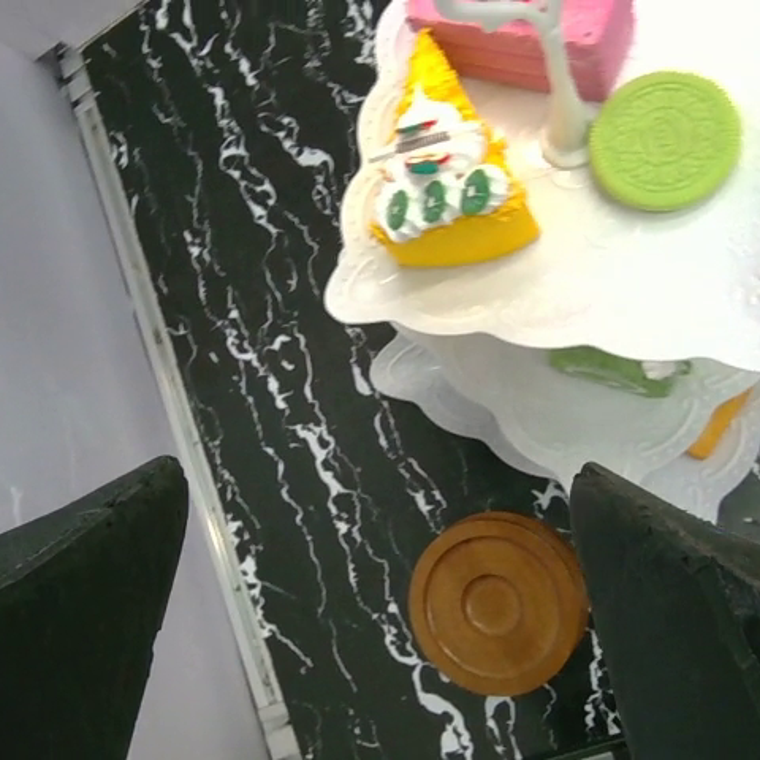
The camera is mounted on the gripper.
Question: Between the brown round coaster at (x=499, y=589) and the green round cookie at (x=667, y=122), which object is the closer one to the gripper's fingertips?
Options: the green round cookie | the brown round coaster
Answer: the green round cookie

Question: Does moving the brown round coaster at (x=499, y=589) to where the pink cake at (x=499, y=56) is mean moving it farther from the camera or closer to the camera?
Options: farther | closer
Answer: closer

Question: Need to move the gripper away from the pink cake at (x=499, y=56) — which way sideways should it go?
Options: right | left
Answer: left

